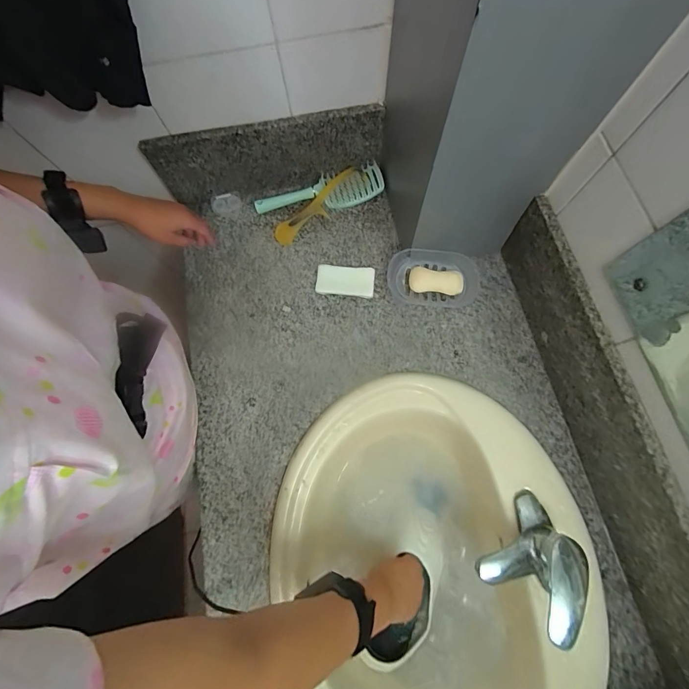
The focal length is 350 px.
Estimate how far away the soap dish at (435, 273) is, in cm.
62.1
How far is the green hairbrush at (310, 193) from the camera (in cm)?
69.0
